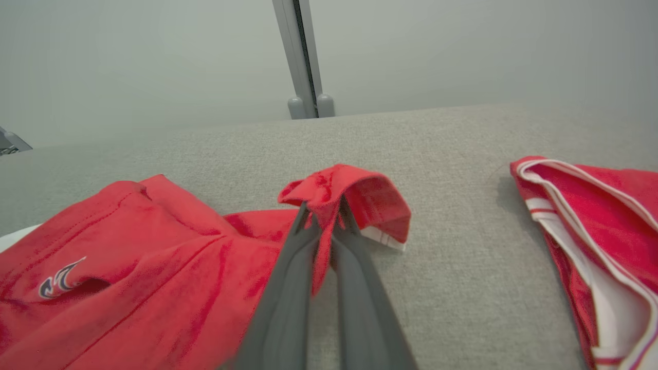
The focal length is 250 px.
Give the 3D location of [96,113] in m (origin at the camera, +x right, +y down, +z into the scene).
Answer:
(-0.635, -0.186, 0.667)

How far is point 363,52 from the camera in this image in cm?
50.5

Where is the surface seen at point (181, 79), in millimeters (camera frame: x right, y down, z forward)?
(-341, -238, 576)

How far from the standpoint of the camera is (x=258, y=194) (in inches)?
9.24

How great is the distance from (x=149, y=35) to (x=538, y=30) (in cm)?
76.2

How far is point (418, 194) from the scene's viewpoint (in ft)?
0.70

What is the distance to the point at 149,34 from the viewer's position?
1.653ft

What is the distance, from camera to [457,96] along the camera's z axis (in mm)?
555

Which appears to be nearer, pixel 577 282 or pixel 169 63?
pixel 577 282

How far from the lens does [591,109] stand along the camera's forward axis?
11.18 inches

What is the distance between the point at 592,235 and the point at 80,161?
545 mm

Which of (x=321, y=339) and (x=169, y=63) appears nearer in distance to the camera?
(x=321, y=339)

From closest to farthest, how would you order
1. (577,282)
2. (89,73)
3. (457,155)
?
(577,282) < (457,155) < (89,73)

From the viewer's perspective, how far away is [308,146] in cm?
28.4

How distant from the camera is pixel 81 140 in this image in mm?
743

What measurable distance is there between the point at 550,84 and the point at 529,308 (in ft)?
1.90

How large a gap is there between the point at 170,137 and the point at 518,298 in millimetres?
415
